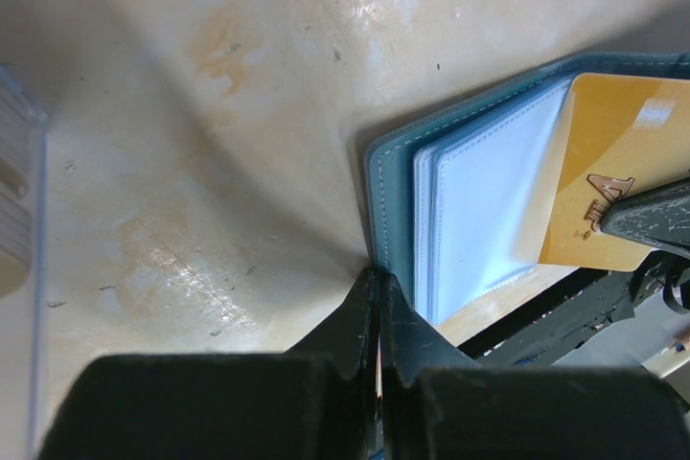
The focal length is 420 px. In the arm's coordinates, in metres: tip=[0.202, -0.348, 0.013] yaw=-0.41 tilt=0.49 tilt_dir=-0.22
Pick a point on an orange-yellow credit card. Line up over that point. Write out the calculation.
Orange-yellow credit card: at (659, 128)
Where the gripper would land: (373, 277)
Error right in the picture ≈ 0.087 m
Error up in the picture ≈ 0.052 m
Picture right, in the arm's axes = (cos(yaw), sin(yaw)) = (cos(-0.41), sin(-0.41)) = (0.917, -0.399)
Picture up, in the arm's axes = (-sin(yaw), cos(yaw)) = (0.399, 0.917)
Move = error right * picture right + error up * picture up = 0.087 * (0.917, -0.399) + 0.052 * (0.399, 0.917) = (0.101, 0.013) m
New position = tip + move = (0.202, -0.348) + (0.101, 0.013) = (0.303, -0.335) m
Length of the move = sqrt(0.101^2 + 0.013^2) = 0.102 m
Lined up before moving (within 0.02 m)? 0.102 >= 0.02, so no
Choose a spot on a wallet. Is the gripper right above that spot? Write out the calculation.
Wallet: at (456, 272)
Where the gripper would land: (373, 277)
Error right in the picture ≈ 0.029 m
Error up in the picture ≈ -0.002 m
Picture right, in the arm's axes = (cos(yaw), sin(yaw)) = (cos(-0.41), sin(-0.41)) = (0.917, -0.399)
Picture up, in the arm's axes = (-sin(yaw), cos(yaw)) = (0.399, 0.917)
Move = error right * picture right + error up * picture up = 0.029 * (0.917, -0.399) + (-0.002) * (0.399, 0.917) = (0.026, -0.013) m
New position = tip + move = (0.202, -0.348) + (0.026, -0.013) = (0.228, -0.361) m
Length of the move = sqrt(0.026^2 + (-0.013)^2) = 0.029 m
Lined up (within 0.02 m)? 0.029 >= 0.02, so no
